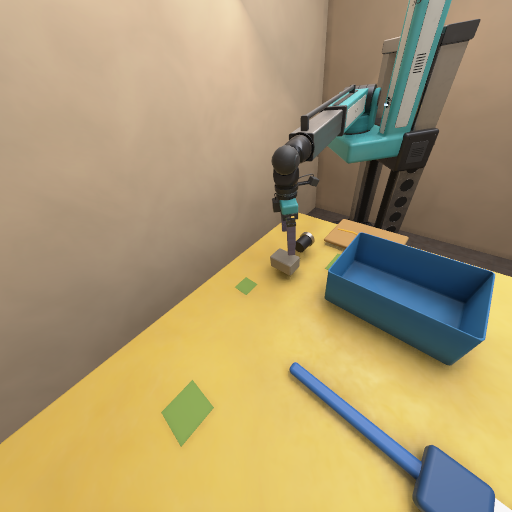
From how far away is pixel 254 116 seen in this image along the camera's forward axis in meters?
1.312

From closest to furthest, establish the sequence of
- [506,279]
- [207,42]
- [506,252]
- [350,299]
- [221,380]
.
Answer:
[221,380]
[350,299]
[506,279]
[207,42]
[506,252]

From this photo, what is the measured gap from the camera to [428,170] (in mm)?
1547

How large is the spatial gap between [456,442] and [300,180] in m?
1.939

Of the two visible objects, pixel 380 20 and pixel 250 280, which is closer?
pixel 250 280

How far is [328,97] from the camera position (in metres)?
1.717

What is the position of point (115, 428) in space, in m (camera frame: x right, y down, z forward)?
(-0.324, 0.398, 0.471)

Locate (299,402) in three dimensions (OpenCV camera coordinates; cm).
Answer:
(9.8, 33.0, 46.0)

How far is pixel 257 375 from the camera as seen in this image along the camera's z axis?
0.513 m

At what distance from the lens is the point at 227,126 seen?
47.23 inches

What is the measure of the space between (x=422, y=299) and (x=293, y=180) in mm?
513

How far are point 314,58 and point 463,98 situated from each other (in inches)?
39.61

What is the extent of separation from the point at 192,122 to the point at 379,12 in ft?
4.597

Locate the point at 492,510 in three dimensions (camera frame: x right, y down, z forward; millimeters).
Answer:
(350, 376, 302)

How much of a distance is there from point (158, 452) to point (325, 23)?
7.929ft

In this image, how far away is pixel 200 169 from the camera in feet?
3.863

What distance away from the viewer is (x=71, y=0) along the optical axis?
0.642 meters

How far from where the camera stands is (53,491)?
407 mm

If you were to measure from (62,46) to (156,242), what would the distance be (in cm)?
77.9

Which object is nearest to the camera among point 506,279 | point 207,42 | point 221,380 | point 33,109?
point 221,380

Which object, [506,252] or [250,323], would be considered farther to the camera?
[506,252]

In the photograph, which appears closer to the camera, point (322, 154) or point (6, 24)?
point (6, 24)

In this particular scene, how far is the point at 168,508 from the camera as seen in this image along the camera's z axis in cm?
37.0
